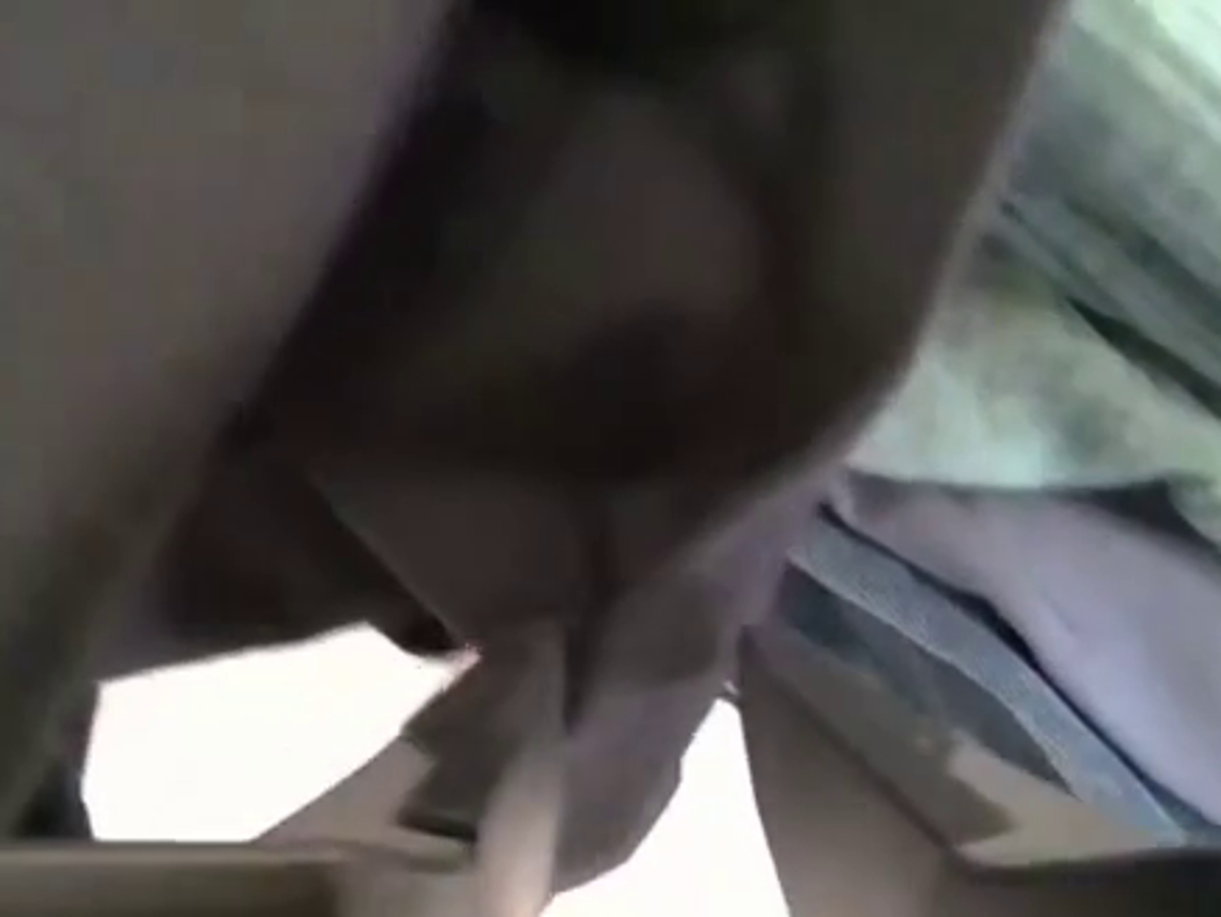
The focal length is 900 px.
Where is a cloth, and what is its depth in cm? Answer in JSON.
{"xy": [1202, 678], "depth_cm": 15.2}
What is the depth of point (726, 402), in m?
0.11
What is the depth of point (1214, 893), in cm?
3.8
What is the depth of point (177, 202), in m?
0.08
